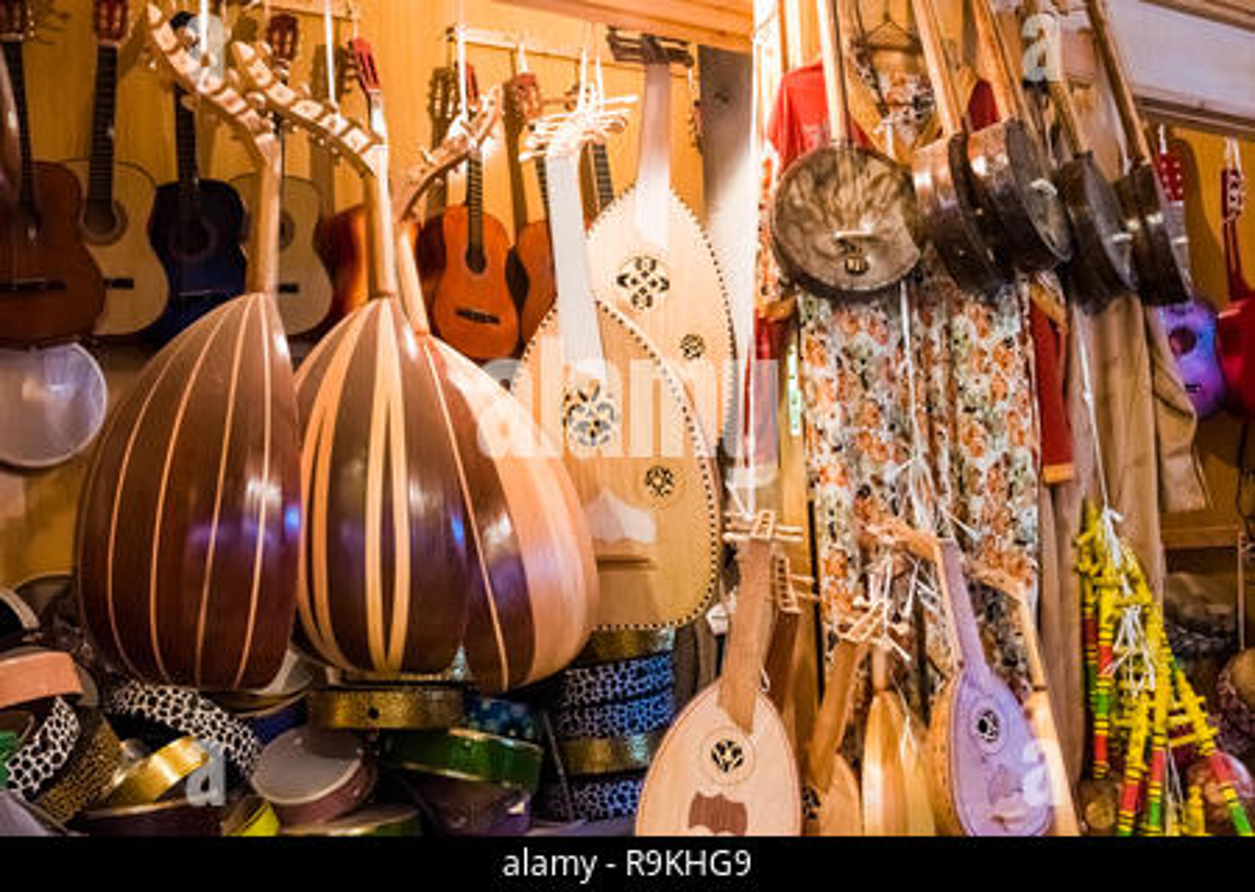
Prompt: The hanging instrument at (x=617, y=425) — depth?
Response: From the lens, the hanging instrument at (x=617, y=425) is about 2.79 metres away.

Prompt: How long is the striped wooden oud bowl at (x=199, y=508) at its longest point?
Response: End to end, the striped wooden oud bowl at (x=199, y=508) spans about 0.47 metres.

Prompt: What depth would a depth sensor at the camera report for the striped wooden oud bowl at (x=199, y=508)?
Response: In camera coordinates, the striped wooden oud bowl at (x=199, y=508) has a depth of 2.23 metres.

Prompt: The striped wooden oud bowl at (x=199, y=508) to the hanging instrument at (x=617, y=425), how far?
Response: Between the striped wooden oud bowl at (x=199, y=508) and the hanging instrument at (x=617, y=425), the distance is 0.76 metres.

